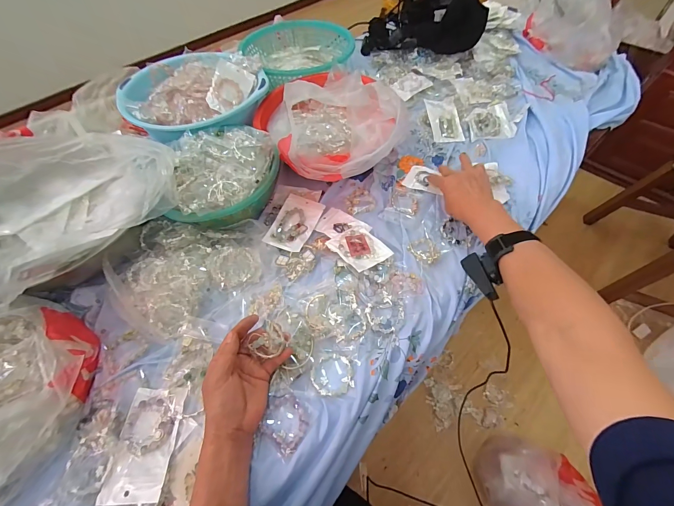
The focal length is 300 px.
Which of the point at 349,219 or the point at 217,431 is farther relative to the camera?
the point at 349,219

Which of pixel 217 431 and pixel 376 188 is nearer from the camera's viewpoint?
pixel 217 431

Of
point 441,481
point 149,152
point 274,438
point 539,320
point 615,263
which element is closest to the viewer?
point 539,320

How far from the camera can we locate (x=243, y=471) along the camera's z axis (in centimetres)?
34.5

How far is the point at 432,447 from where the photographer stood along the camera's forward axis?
3.065 ft

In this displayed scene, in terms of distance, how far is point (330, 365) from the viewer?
1.415ft

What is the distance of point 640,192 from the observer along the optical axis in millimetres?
1243

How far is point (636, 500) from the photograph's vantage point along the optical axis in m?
0.185

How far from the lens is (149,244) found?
0.539 meters

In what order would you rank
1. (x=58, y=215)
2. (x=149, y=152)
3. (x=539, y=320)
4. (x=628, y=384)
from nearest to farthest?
(x=628, y=384) < (x=539, y=320) < (x=149, y=152) < (x=58, y=215)

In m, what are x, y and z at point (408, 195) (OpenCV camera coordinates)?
(0.147, -0.118, 0.610)

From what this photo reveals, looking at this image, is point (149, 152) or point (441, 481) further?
point (441, 481)

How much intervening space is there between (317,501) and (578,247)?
1532 mm

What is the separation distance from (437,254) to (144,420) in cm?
50.1

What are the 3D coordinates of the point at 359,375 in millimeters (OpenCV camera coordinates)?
(32, 172, 420)

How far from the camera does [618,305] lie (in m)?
1.133

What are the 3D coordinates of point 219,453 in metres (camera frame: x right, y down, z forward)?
(-0.131, 0.224, 0.333)

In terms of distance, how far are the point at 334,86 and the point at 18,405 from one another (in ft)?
1.965

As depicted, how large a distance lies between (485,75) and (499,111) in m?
0.174

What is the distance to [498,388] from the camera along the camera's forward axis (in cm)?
101.9

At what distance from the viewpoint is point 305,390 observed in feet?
1.343

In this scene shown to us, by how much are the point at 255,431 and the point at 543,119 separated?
2.771ft

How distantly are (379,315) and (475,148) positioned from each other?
0.470 meters
